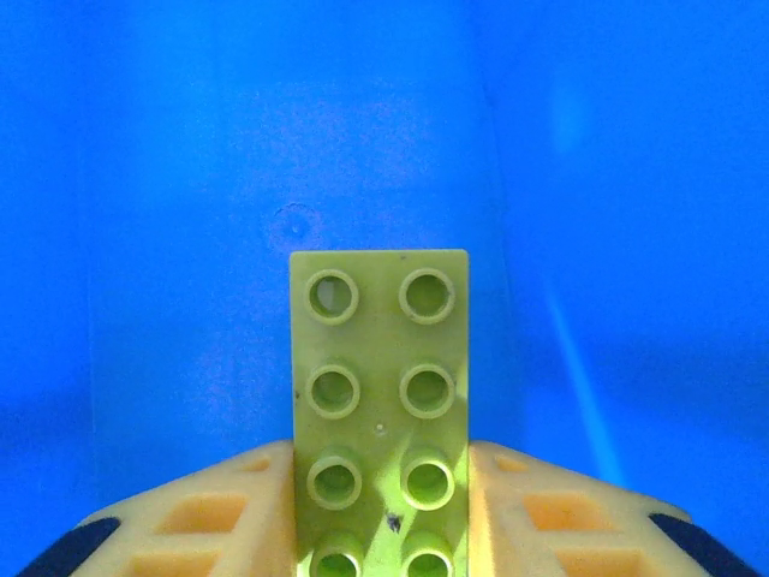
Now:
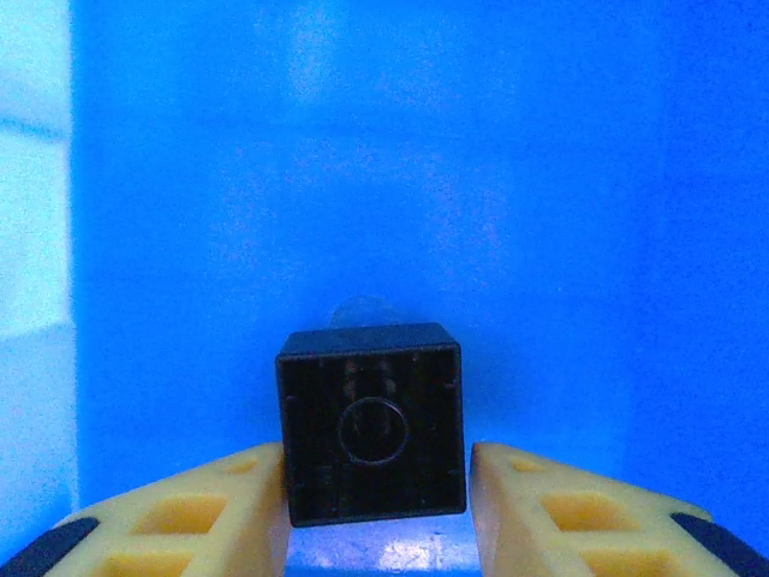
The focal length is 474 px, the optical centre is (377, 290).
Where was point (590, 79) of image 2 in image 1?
out of view
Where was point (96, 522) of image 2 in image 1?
on the gripper
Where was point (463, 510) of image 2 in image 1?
on the gripper
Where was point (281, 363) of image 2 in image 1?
moved
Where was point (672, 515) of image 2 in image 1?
on the gripper
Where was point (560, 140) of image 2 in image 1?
out of view
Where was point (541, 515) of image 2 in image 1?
on the gripper
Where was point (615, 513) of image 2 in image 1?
on the gripper
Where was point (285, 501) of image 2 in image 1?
on the gripper
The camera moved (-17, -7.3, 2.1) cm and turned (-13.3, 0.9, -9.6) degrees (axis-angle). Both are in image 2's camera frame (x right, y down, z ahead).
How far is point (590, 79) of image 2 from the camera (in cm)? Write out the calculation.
Same point in image 1: out of view, so can't triangulate
Depth by eye ≈ 9.9 cm
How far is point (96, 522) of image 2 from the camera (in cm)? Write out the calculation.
Same point in image 1: it moves with the camera, so can't triangulate
Depth by eye ≈ 6.2 cm
